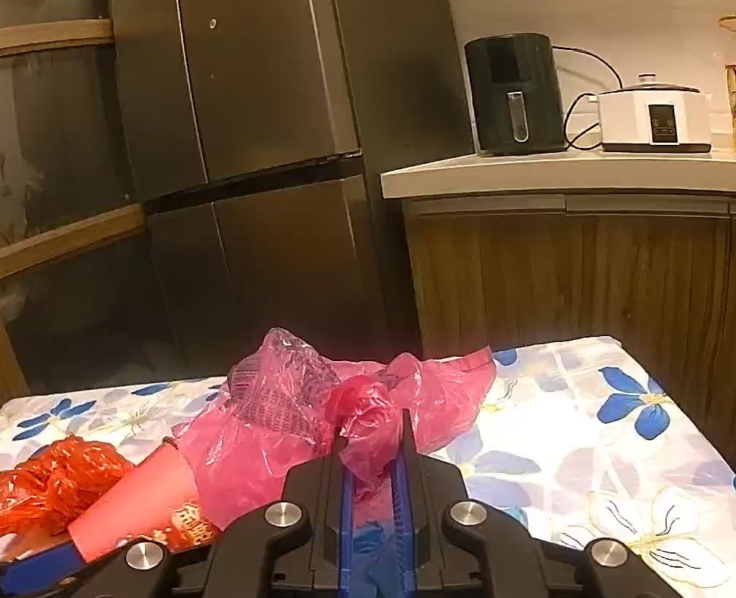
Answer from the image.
### Tell me the distance from the viewpoint to the red bag at pixel (44,490).
Options: 40 centimetres | 73 centimetres | 22 centimetres
22 centimetres

### Tell me the distance from the viewpoint to the counter at pixel (632,173).
Options: 61 centimetres | 94 centimetres
61 centimetres

### Tell me the distance from the viewpoint to the fridge at pixel (257,78).
Options: 181 centimetres | 51 centimetres | 77 centimetres | 118 centimetres
77 centimetres

### Tell me the distance from the viewpoint to the pink plastic bag at pixel (301,424).
Options: 13 centimetres | 9 centimetres
13 centimetres

### Tell me the distance from the viewpoint to the spot at pixel (585,379).
Options: 20 centimetres | 36 centimetres
36 centimetres

### Tell me the distance from the viewpoint to the spot at pixel (581,450).
Options: 28 centimetres | 51 centimetres | 93 centimetres
28 centimetres

### distance camera the spot at pixel (162,190)
Options: 59 centimetres | 106 centimetres
106 centimetres

### Which one is farther, camera-wise: the spot at pixel (133,248) or the spot at pixel (698,502)?
Options: the spot at pixel (133,248) | the spot at pixel (698,502)
the spot at pixel (133,248)

